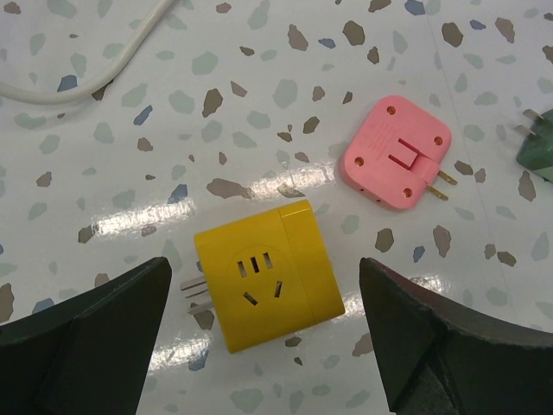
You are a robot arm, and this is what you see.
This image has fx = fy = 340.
[request] If columns are counted from the image's right edge, is the pink adapter near (397,151)'s column number minus the green plug's negative or positive?
[reply] Positive.
[request] If the pink adapter near (397,151) were turned to face the green plug, would it be facing to the right or left in the photo?
[reply] Right.
